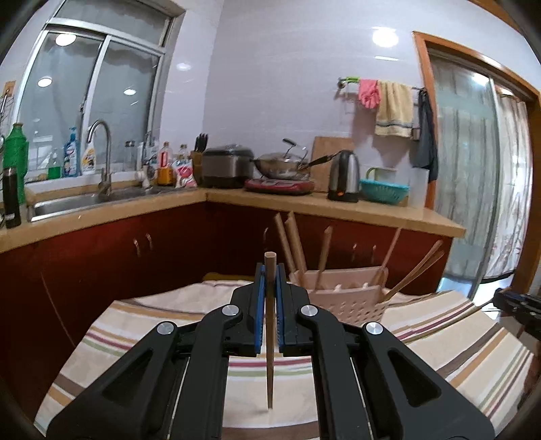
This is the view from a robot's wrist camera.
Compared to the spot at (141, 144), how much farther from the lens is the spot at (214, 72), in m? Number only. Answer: 0.378
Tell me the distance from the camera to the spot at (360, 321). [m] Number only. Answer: 0.304
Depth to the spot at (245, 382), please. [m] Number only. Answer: 0.246
